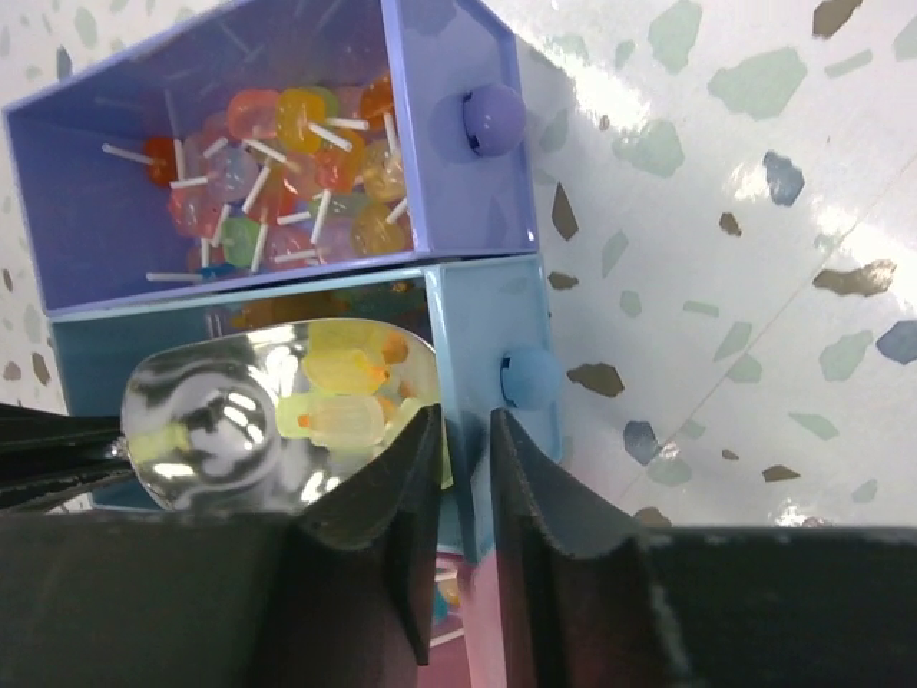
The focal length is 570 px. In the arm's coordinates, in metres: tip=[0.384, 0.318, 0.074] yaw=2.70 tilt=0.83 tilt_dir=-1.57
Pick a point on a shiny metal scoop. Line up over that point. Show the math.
Shiny metal scoop: at (252, 422)
Where the gripper would land: (538, 380)
Gap right in the picture ≈ -0.064 m
Gap up in the picture ≈ -0.006 m
Picture right, in the arm's axes = (cos(yaw), sin(yaw)) = (cos(2.70), sin(2.70)) = (-0.904, 0.427)
Picture up, in the arm's axes = (-sin(yaw), cos(yaw)) = (-0.427, -0.904)
Move = gap right * picture right + gap up * picture up = -0.064 * (-0.904, 0.427) + (-0.006) * (-0.427, -0.904) = (0.060, -0.022) m
New position = tip + move = (0.384, 0.318) + (0.060, -0.022) = (0.444, 0.296) m
Length of the move = sqrt(0.060^2 + (-0.022)^2) = 0.064 m
Lined up before moving (within 0.02 m)? 0.064 >= 0.02, so no
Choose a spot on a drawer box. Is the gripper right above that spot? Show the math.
Drawer box: at (96, 218)
Where the gripper would land: (538, 380)
Gap right in the picture ≈ -0.162 m
Gap up in the picture ≈ 0.059 m
Picture right, in the arm's axes = (cos(yaw), sin(yaw)) = (cos(2.70), sin(2.70)) = (-0.904, 0.427)
Picture up, in the arm's axes = (-sin(yaw), cos(yaw)) = (-0.427, -0.904)
Move = gap right * picture right + gap up * picture up = -0.162 * (-0.904, 0.427) + 0.059 * (-0.427, -0.904) = (0.121, -0.123) m
New position = tip + move = (0.384, 0.318) + (0.121, -0.123) = (0.505, 0.195) m
Length of the move = sqrt(0.121^2 + (-0.123)^2) = 0.173 m
Lined up (within 0.02 m)? 0.173 >= 0.02, so no
